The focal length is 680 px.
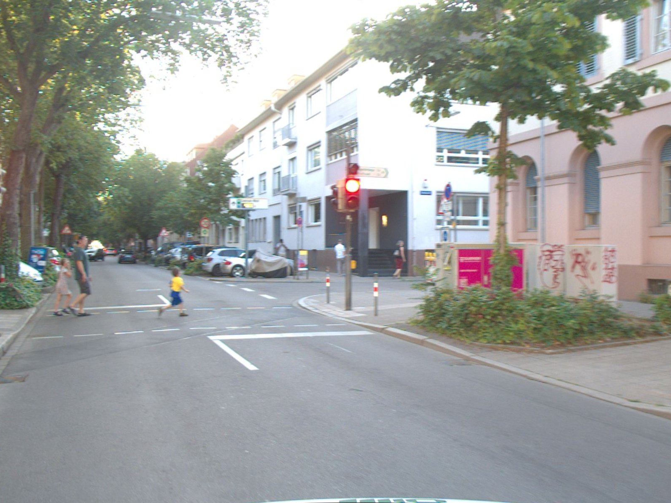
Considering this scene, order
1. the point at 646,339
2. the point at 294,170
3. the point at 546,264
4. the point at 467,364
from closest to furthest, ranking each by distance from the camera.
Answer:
the point at 467,364 < the point at 646,339 < the point at 546,264 < the point at 294,170

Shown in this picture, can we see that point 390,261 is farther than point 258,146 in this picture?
No

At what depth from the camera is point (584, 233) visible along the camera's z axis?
18203mm

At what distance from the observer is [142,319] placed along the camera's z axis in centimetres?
1545

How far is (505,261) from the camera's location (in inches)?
465

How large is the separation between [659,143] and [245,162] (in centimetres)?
4481

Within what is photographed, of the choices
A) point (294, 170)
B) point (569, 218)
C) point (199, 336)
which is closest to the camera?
point (199, 336)

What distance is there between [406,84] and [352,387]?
6152 millimetres

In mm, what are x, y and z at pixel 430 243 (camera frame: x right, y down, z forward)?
(4711, -386, 33569)

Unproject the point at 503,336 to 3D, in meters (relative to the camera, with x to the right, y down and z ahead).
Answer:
(2.69, 1.29, 10.77)

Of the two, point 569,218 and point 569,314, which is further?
point 569,218

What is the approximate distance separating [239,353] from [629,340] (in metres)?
6.16

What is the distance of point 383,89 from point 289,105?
3311 cm

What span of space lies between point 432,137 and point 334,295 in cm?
1517

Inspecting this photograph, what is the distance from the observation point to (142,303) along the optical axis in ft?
62.8

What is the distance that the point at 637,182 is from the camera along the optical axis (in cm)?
1612

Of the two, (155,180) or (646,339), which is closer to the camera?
(646,339)

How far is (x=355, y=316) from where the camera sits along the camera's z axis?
15769mm

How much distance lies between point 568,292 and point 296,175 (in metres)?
32.4

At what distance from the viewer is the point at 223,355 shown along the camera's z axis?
1025cm

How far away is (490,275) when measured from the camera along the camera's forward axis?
1377 centimetres

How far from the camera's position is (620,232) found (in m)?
16.6

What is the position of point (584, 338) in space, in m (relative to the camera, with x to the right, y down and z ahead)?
(4.00, 1.33, 10.74)
